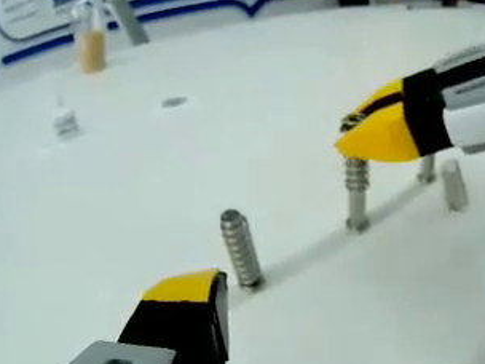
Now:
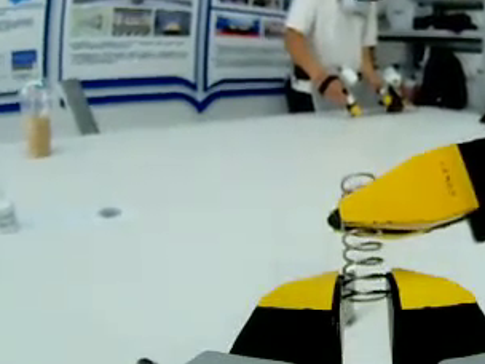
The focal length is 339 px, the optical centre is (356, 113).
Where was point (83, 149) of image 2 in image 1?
[138, 57]
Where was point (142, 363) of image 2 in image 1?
[226, 215]
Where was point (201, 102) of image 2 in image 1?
[252, 7]
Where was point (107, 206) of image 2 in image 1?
[171, 97]
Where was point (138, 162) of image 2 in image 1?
[198, 57]
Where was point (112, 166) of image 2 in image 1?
[172, 65]
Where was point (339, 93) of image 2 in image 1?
out of view
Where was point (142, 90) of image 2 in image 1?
[191, 1]
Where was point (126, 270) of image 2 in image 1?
[198, 148]
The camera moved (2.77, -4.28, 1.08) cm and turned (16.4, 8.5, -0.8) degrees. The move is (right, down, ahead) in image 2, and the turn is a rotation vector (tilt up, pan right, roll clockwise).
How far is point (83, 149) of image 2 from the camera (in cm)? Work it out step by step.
In image 1: (138, 57)
Lens distortion: too large to triangulate
Depth ~ 64.1 cm
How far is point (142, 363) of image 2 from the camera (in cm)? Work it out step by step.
In image 1: (226, 215)
Lens distortion: too large to triangulate
Depth ~ 11.8 cm
